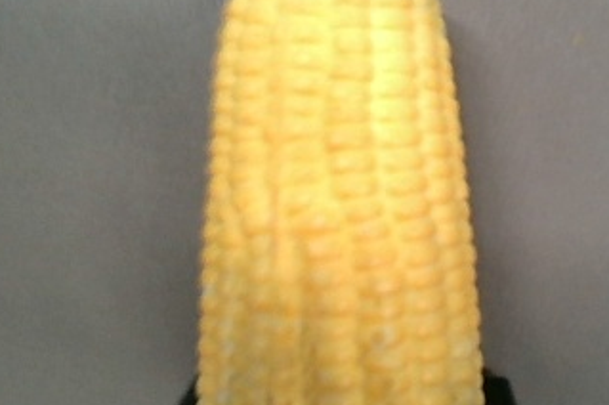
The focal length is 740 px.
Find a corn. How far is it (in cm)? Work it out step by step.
Location: (338, 342)
Edges: (201, 277), (474, 277)
Apparent span = 474 - 201 = 273 px
Real span: about 4.5 cm
Distance = focal length * real span / apparent span = 740 * 4.5 / 273 = 12.2 cm
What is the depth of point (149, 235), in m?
0.153
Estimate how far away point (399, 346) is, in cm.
11.6
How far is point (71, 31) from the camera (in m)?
0.151
